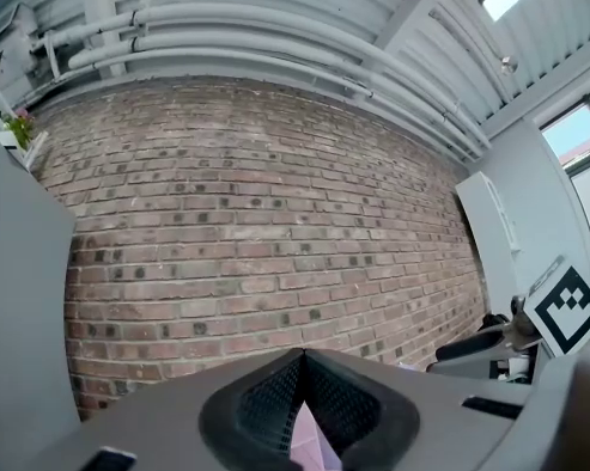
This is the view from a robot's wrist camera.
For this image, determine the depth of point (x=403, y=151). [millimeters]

roughly 1218mm

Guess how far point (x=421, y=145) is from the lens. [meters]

roughly 1.44m

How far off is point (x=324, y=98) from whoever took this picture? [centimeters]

roughly 115cm

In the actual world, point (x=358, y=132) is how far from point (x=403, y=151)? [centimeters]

roughly 44cm

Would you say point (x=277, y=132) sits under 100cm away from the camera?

yes

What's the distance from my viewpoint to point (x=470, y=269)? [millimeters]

roughly 1004mm

